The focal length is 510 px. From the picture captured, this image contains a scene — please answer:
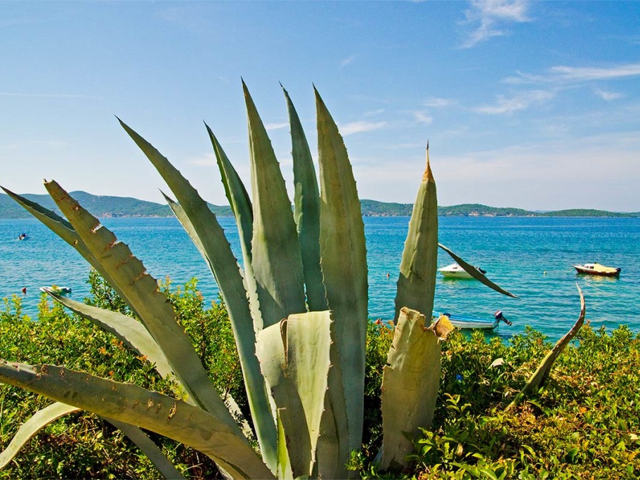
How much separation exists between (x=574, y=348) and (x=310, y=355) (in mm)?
2188

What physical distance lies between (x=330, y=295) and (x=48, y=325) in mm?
1962

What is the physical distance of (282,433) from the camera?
2.02 m

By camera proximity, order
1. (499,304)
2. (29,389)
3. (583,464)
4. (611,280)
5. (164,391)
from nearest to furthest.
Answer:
(29,389) < (583,464) < (164,391) < (499,304) < (611,280)

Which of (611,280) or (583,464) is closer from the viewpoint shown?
(583,464)

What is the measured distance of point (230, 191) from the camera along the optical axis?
2616mm

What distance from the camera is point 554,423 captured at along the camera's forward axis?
7.18 ft

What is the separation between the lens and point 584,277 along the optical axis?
117 ft

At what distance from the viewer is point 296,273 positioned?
2.38 m

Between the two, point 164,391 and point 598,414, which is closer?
point 598,414

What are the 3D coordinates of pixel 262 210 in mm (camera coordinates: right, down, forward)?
(-263, -135, 2336)

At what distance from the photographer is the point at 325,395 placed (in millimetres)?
1784

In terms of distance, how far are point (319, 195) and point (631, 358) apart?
76.4 inches

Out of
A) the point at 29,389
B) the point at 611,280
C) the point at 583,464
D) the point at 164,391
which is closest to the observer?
the point at 29,389

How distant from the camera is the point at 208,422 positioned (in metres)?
1.76

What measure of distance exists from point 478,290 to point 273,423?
92.2 feet

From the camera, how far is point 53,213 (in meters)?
2.19

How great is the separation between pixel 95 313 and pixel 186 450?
2.78 feet

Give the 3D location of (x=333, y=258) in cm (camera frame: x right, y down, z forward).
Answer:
(6, 8, 229)

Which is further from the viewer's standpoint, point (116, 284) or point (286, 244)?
point (286, 244)

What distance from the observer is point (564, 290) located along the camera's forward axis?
1154 inches

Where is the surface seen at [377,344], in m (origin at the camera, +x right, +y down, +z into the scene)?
(0.35, 0.64, 3.16)

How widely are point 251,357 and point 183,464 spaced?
22.1 inches
